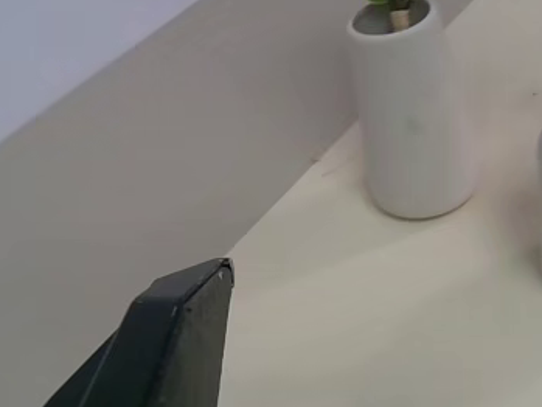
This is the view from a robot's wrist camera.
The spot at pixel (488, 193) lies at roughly 422 mm from the camera.
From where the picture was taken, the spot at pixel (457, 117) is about 391 mm away.
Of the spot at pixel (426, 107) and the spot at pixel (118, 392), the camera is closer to the spot at pixel (118, 392).
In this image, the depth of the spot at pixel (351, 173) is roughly 485 mm.
